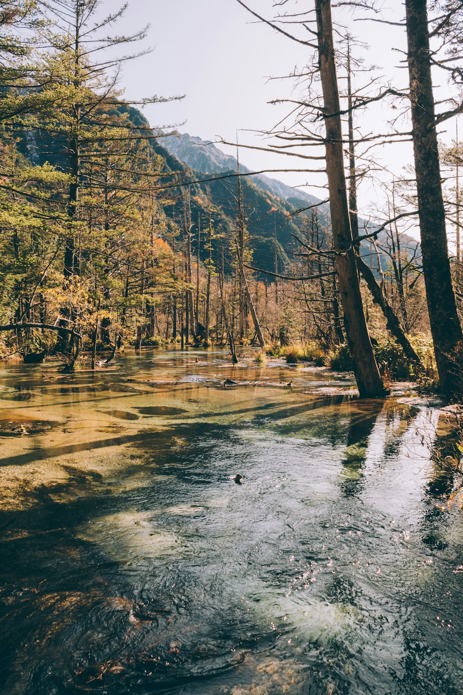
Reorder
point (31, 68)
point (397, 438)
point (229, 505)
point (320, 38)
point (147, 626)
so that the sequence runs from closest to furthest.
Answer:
point (147, 626), point (229, 505), point (397, 438), point (320, 38), point (31, 68)

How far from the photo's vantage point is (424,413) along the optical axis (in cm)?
705

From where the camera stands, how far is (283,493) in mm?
3930

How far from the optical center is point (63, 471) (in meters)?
4.54

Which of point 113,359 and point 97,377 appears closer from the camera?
point 97,377

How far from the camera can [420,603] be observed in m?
2.31

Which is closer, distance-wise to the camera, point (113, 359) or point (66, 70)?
point (66, 70)

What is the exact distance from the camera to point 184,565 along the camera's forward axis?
270cm

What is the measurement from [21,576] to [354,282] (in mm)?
7443

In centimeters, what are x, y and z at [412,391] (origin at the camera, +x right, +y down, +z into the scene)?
(435, 106, 923)

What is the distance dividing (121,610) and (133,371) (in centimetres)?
1323

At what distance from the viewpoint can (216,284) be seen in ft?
192

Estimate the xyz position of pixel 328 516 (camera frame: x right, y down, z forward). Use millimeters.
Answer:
(858, 1493, 3406)

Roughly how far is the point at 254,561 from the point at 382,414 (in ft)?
17.5

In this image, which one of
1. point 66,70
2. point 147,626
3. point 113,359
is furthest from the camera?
point 113,359

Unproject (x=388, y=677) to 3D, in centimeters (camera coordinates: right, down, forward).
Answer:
(74, 155, 181)

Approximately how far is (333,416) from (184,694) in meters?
6.09

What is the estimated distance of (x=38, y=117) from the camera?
12891 millimetres

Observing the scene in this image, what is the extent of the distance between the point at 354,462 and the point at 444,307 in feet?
10.9

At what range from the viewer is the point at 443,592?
239 centimetres

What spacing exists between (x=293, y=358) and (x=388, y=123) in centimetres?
1383

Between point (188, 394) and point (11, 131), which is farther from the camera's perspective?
point (11, 131)

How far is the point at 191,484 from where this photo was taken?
4.18 meters
